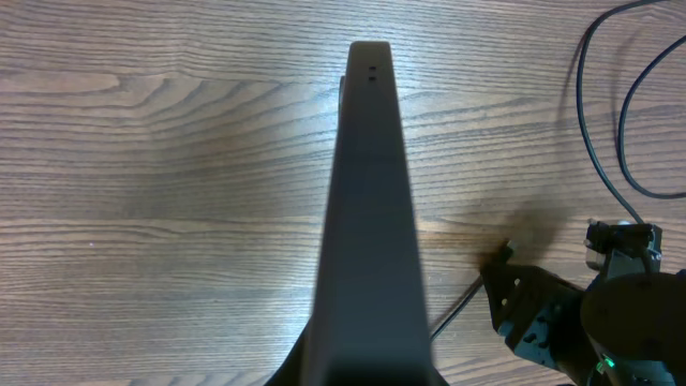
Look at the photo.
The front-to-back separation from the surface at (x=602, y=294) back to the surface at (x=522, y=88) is 143 millimetres.
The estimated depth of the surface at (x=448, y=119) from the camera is 329 millimetres.
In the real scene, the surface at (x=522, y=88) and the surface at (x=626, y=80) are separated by 113 millimetres, point to point.
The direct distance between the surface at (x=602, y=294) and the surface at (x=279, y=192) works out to 247 millimetres.
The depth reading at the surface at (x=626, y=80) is 345 millimetres.
